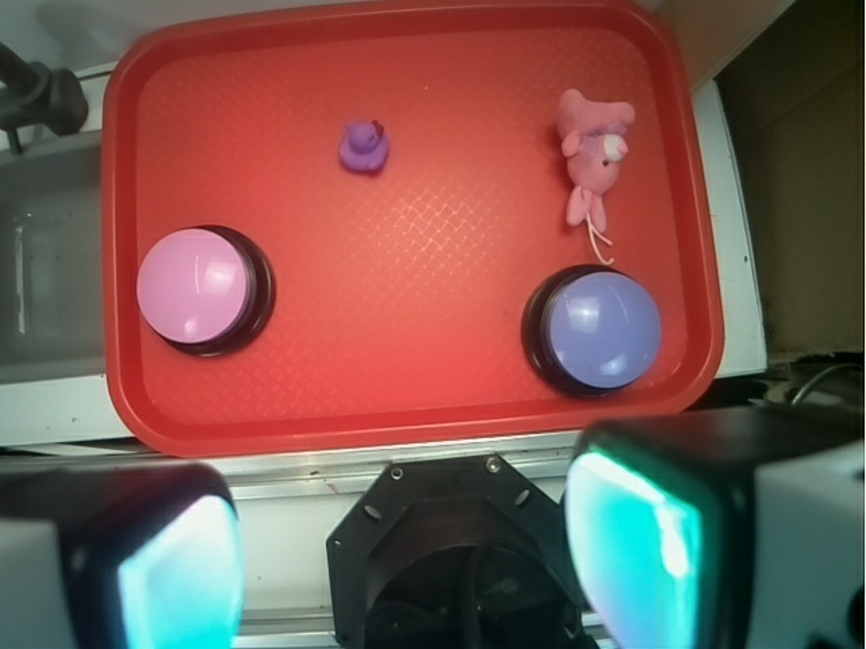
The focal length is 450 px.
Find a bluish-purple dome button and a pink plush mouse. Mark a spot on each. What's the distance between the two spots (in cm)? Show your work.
Bluish-purple dome button: at (604, 321), depth ≈ 27.1 cm
Pink plush mouse: at (593, 146), depth ≈ 28.2 cm
Gap in the image plane ≈ 11.3 cm
Depth gap = 28.2 - 27.1 = 1.1 cm
Distance = sqrt(gap in the image plane^2 + depth gap^2) = sqrt(11.3^2 + 1.1^2) = 11.4 cm
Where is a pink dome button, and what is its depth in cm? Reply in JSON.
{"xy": [195, 283], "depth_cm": 27.0}
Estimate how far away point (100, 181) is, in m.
0.297
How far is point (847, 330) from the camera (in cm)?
26.1
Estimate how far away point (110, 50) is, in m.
0.313
